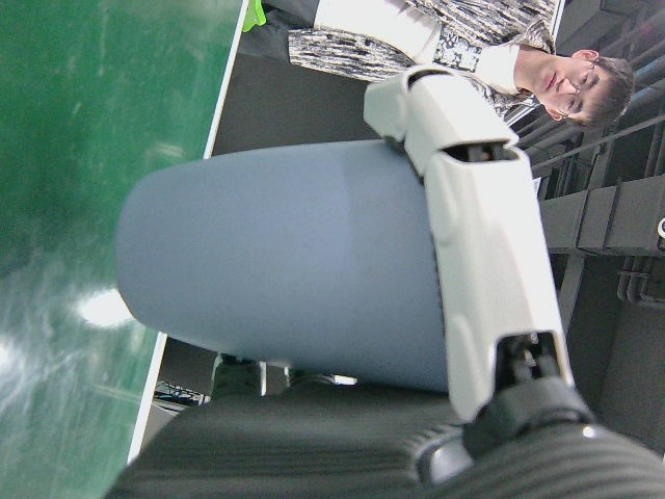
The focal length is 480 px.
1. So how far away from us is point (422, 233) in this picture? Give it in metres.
approximately 0.093 m
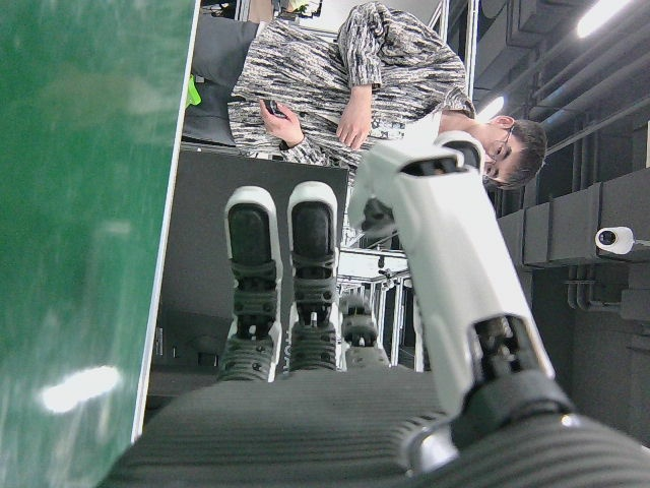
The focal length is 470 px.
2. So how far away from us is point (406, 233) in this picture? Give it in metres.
approximately 0.091 m
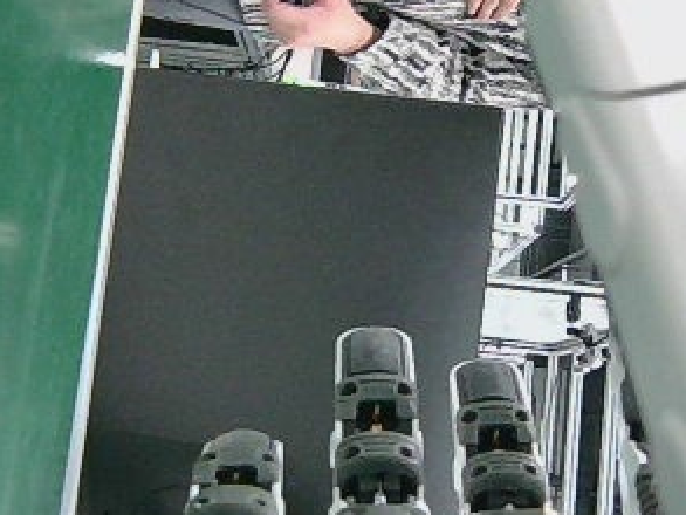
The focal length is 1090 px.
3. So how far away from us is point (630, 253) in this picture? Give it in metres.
approximately 0.084 m
